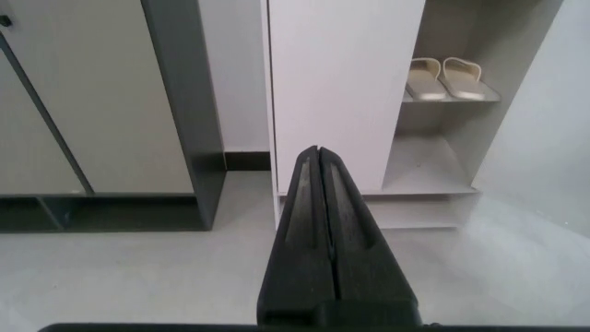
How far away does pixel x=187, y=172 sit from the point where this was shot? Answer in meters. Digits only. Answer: 0.667
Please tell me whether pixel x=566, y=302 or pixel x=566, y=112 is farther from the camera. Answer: pixel x=566, y=302
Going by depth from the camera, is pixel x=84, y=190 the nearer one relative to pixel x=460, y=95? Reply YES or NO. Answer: NO
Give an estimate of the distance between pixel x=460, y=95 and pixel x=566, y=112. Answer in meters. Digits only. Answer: 0.167
